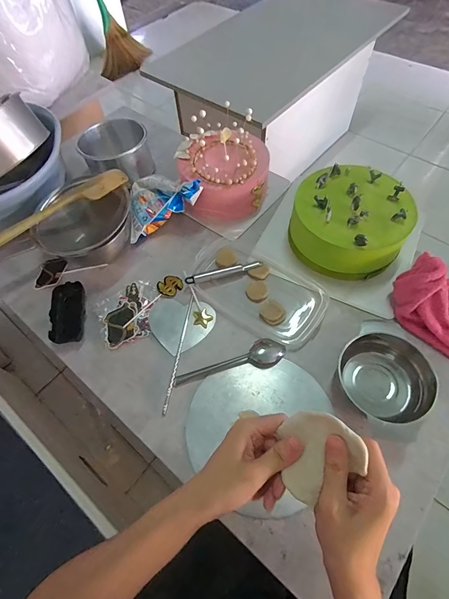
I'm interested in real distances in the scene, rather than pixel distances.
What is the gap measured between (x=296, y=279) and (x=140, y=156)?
1.379 ft

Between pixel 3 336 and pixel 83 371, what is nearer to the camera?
pixel 83 371

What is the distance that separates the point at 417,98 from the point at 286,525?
218.3 cm

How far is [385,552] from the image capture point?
0.38 meters

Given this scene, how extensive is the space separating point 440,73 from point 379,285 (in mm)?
2124

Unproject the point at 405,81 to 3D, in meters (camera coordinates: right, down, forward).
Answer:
(1.050, -1.268, 1.884)

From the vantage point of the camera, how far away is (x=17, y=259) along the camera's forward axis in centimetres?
61.7

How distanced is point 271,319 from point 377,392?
187 millimetres

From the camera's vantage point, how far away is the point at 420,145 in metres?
1.53

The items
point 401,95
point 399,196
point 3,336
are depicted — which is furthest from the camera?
point 401,95

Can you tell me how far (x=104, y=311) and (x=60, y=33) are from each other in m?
0.80

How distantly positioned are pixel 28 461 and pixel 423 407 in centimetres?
74.1

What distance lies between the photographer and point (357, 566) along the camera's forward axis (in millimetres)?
239

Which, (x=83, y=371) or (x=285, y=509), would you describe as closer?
(x=285, y=509)

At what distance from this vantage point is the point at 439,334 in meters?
0.49

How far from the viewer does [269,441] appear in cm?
29.9

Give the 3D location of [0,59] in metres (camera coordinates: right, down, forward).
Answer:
(-0.537, -0.574, 0.777)

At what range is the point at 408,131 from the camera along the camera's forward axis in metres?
1.59

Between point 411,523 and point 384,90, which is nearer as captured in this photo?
point 411,523

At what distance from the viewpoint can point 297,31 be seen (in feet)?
4.14

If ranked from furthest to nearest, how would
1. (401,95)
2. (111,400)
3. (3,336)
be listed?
(401,95)
(3,336)
(111,400)

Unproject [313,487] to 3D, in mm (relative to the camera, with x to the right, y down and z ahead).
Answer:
(73, 155, 268)

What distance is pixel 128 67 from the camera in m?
1.97
